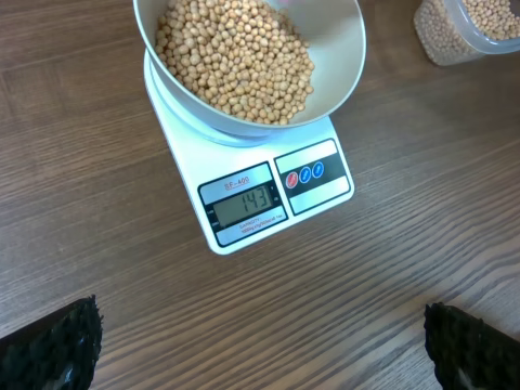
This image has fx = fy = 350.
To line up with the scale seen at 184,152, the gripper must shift left.
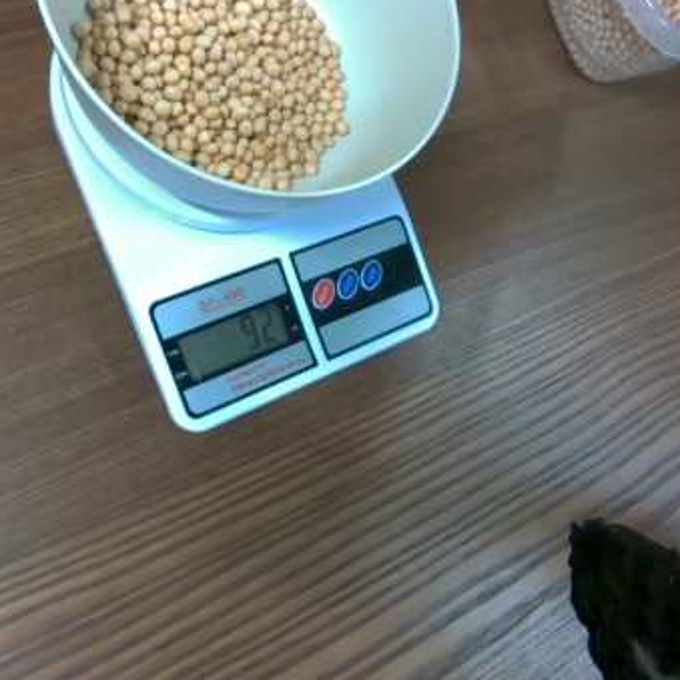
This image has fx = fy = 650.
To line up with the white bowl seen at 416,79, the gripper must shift right.
